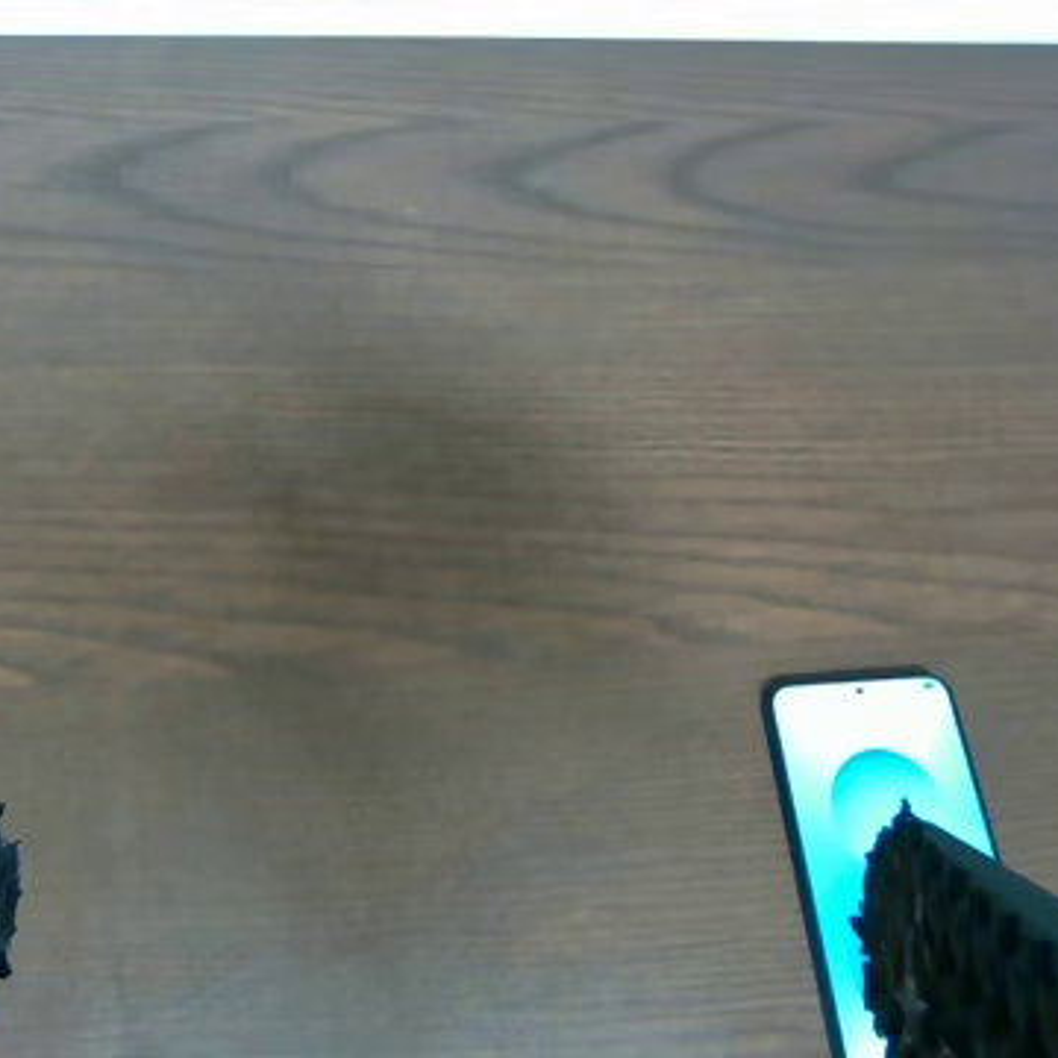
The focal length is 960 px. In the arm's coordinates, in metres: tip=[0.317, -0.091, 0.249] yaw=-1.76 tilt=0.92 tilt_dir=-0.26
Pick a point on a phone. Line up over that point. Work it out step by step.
Phone: at (868, 747)
Spot straight below the gripper: (371, 960)
Offset right in the picture: about 0.185 m
Offset up in the picture: about 0.075 m
Picture right, in the arm's axes = (cos(yaw), sin(yaw)) = (cos(-1.76), sin(-1.76)) = (-0.188, -0.982)
Picture up, in the arm's axes = (-sin(yaw), cos(yaw)) = (0.982, -0.188)
Move = offset right * picture right + offset up * picture up = 0.185 * (-0.188, -0.982) + 0.075 * (0.982, -0.188) = (0.039, -0.196) m
Goal = tip + move = (0.317, -0.091) + (0.039, -0.196) = (0.356, -0.287) m
Distance to move = sqrt(0.039^2 + (-0.196)^2) = 0.200 m
Lined up before the move (within 0.02 m)? 0.200 >= 0.02, so no
